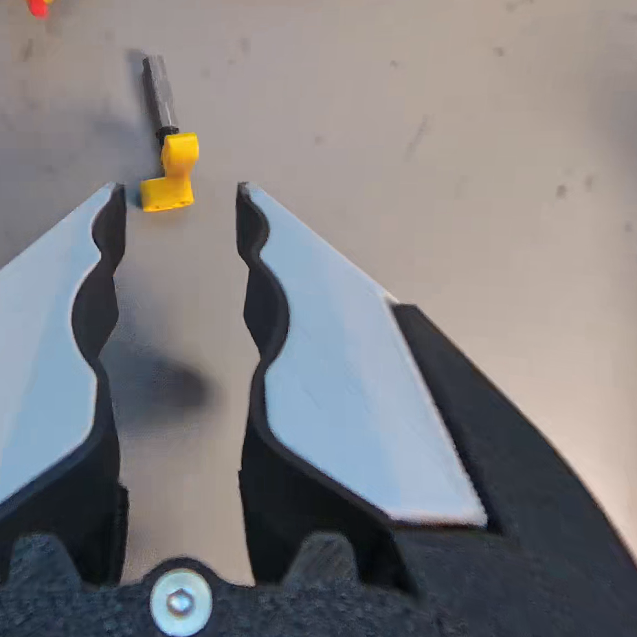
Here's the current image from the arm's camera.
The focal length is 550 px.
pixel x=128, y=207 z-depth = 16 centimetres
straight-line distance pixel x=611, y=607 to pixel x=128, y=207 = 14 centimetres
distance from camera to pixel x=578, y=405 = 21 centimetres
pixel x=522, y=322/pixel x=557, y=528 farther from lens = pixel x=522, y=322
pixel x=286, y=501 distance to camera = 8 centimetres
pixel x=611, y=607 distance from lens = 7 centimetres
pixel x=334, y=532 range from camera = 7 centimetres
